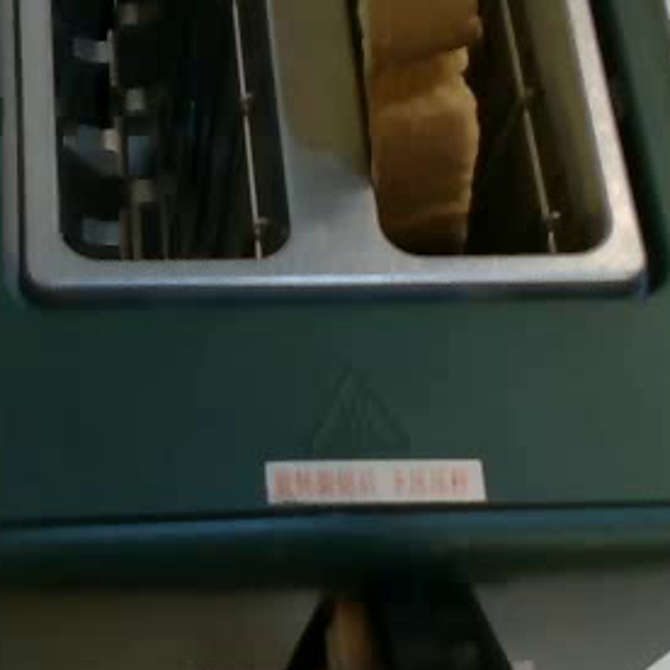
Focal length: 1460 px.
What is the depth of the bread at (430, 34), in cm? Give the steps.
True span ≈ 1.6 cm
Edge pixels: (362, 42), (480, 29)
Span in the image = √((480 − 362)² + (42 − 29)²) = 119 px
Distance = focal length × true span / span in the image = 1460 × 1.6 / 119 = 19.6 cm
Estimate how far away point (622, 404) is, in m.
0.210
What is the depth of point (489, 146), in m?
0.265
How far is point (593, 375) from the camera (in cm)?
21.2
